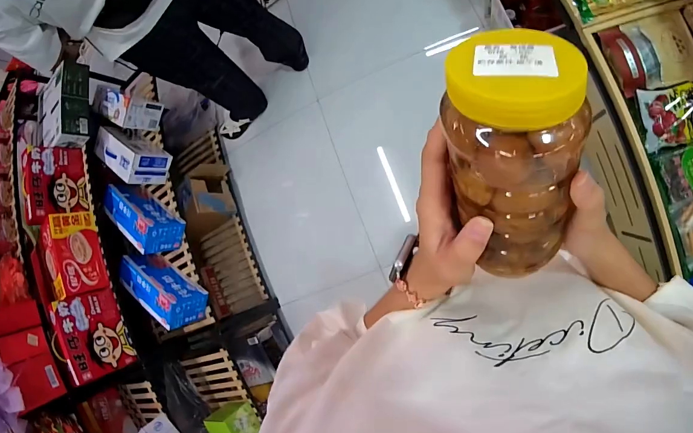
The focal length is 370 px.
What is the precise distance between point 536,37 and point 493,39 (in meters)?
0.023

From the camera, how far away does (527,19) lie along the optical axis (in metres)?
1.099

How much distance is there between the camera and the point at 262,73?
171.8 cm

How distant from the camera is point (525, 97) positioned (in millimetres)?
136

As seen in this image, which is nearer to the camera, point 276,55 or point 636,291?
point 636,291

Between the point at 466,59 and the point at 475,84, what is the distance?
19mm

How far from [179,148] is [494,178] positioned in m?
1.918

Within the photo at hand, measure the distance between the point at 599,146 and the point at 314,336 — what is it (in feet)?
3.482

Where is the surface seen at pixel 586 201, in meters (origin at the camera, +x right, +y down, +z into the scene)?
(0.137, -0.010, 0.180)

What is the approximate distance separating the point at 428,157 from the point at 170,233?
1257 mm

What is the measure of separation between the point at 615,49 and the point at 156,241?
1.490m

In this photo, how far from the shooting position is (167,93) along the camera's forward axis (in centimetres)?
158.4

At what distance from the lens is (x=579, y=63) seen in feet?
0.462

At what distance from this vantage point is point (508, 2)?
3.496 ft

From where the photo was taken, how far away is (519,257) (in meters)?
0.233

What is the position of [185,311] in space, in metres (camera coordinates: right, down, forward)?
(-0.593, 0.323, 1.211)

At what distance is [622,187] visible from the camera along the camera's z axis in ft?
2.883

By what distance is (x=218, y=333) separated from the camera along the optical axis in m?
1.334

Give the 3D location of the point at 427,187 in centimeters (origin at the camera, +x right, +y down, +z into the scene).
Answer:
(5.3, -1.9, 24.0)
